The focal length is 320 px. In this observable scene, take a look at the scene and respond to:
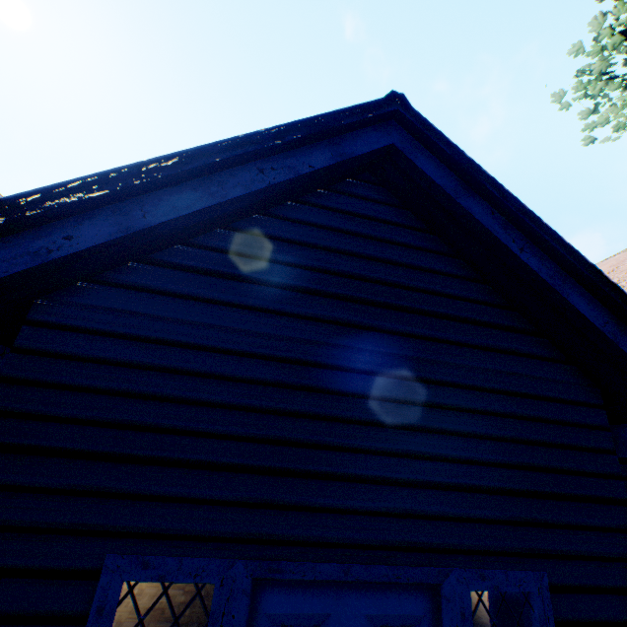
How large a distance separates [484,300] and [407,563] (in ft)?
6.48

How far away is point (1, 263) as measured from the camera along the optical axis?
143 centimetres

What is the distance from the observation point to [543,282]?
2171mm

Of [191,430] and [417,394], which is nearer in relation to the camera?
[191,430]

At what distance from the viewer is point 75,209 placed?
5.12 ft

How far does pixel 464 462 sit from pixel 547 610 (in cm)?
89

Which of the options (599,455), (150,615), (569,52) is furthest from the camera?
(150,615)

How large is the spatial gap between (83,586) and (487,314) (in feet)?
9.94

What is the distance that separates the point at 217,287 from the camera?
85.4 inches

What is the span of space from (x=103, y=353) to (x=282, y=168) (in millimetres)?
1568

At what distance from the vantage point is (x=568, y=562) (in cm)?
202

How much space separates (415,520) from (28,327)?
2554 mm

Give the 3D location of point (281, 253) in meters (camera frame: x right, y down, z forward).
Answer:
(-0.24, -0.45, 2.38)

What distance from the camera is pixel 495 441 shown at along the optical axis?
86.9 inches

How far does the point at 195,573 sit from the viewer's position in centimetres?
159

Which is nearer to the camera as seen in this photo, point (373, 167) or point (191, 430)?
point (191, 430)

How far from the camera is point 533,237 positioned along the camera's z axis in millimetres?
2229

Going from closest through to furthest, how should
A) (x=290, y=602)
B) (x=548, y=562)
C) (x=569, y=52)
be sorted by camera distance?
(x=290, y=602)
(x=548, y=562)
(x=569, y=52)

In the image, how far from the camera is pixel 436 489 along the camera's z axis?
200cm

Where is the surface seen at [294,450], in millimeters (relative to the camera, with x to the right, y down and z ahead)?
(-115, 821, 1902)

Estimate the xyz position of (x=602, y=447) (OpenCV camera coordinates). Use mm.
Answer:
(2184, 1005, 2382)

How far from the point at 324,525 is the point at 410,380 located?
1.06 metres

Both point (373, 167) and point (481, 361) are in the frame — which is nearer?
point (481, 361)
